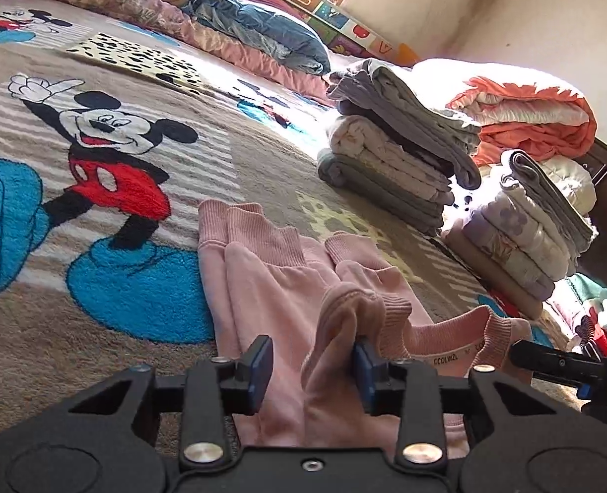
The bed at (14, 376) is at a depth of 11.2 cm.
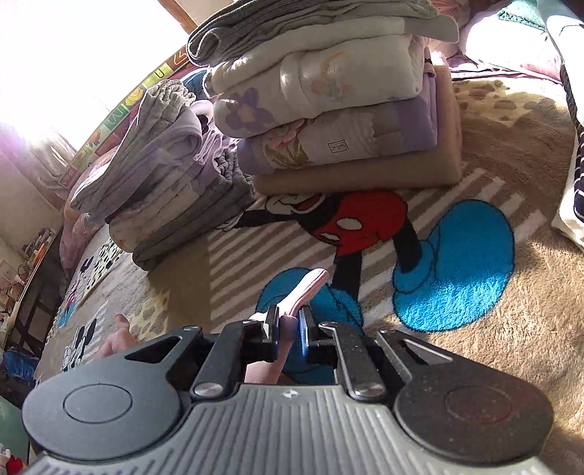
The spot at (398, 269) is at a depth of 19.0 cm.
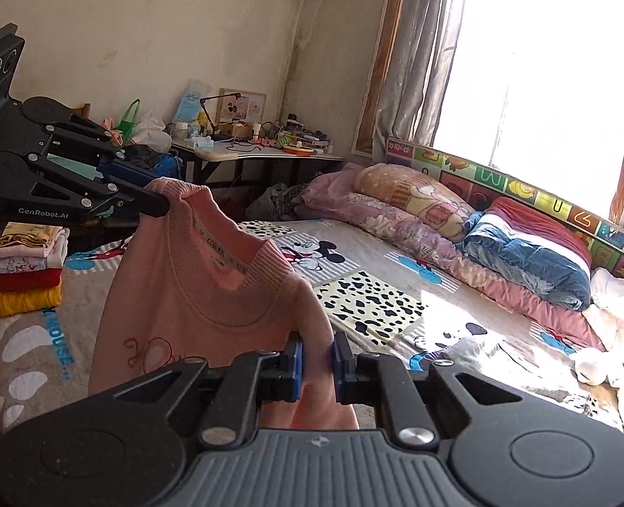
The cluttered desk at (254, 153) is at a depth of 163.7 cm.
